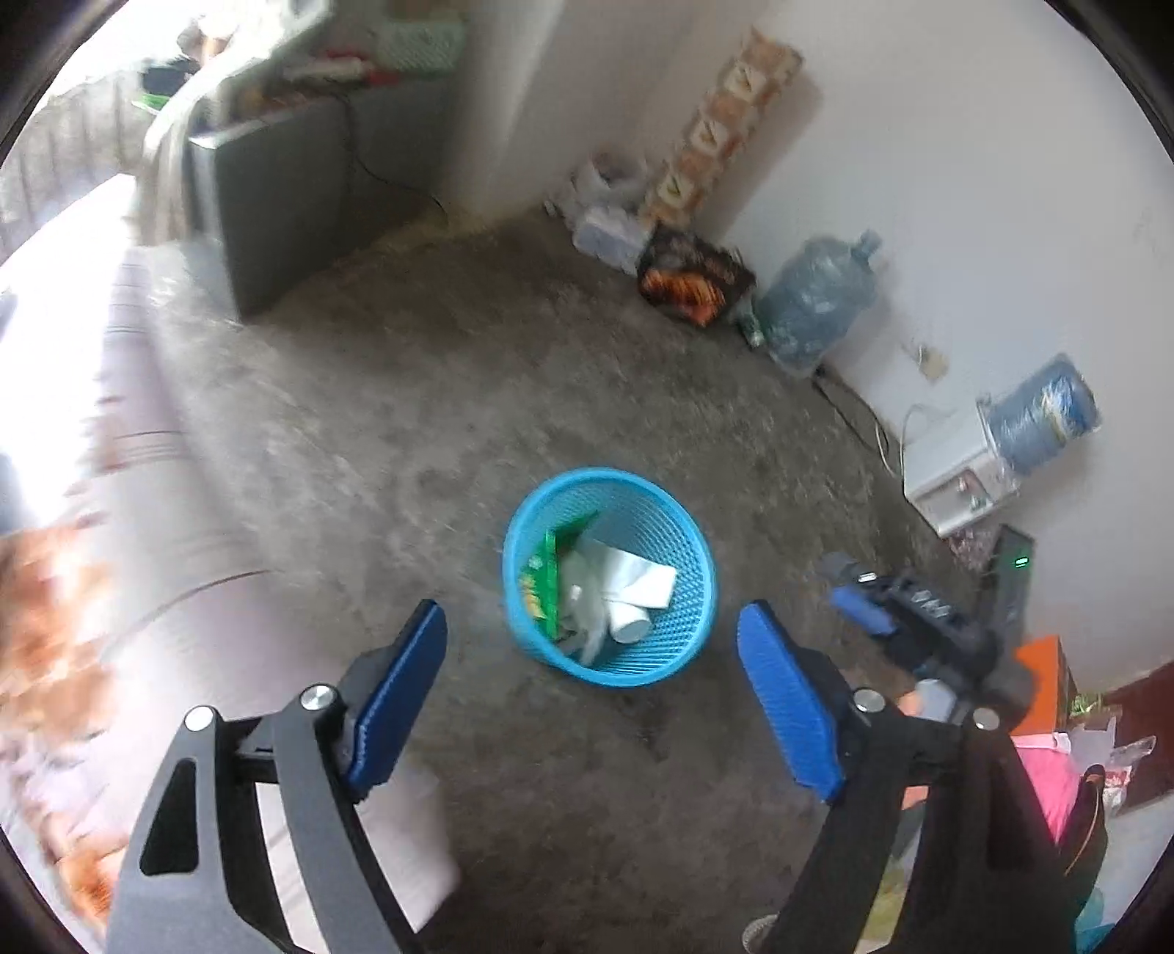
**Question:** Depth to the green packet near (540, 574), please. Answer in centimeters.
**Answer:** 51.6 centimeters

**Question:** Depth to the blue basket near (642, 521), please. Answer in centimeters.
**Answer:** 55.4 centimeters

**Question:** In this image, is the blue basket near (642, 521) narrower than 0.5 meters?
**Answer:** Yep

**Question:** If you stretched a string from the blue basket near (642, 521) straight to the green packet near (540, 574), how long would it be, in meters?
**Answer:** 0.142 meters

